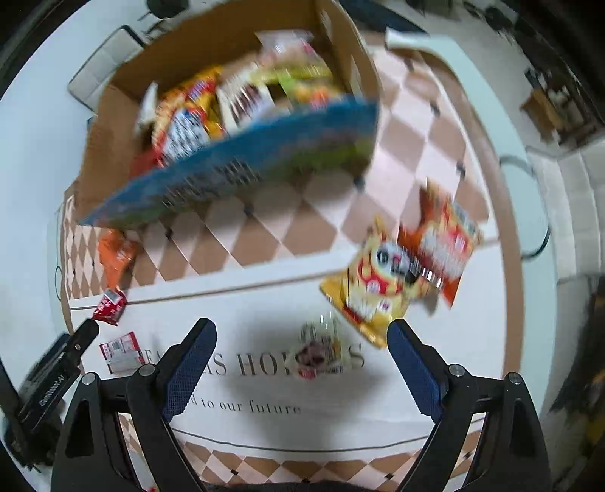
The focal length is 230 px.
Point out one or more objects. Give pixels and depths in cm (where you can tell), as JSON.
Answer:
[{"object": "yellow packet", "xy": [374, 288], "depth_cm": 19.7}, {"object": "orange packet", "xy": [113, 253], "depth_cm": 28.1}, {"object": "cardboard box", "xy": [110, 159]}, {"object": "small red packet", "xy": [110, 306], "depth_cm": 28.5}, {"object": "red-and-white packet", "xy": [119, 350], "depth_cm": 30.5}, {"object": "small clear packet", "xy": [317, 351]}]

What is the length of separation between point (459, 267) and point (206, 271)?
10.66 inches

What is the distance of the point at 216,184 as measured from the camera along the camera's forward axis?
21.5 cm

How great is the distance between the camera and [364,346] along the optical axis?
225mm

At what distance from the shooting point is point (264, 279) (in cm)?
24.8

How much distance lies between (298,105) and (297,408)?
337 mm

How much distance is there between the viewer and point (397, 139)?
221mm

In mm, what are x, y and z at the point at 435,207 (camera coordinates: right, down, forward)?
(123, -45, 184)

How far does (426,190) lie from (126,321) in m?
0.464

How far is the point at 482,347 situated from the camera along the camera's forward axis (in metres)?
0.196

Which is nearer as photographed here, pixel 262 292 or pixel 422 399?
pixel 422 399

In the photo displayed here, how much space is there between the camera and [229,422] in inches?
10.16

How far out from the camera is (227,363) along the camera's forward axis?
256 mm

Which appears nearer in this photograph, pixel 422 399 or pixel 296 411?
pixel 422 399

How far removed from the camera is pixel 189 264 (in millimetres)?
270

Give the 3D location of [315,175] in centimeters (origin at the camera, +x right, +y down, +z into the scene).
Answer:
(1.6, -8.6, 23.8)

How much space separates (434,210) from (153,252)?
0.348m
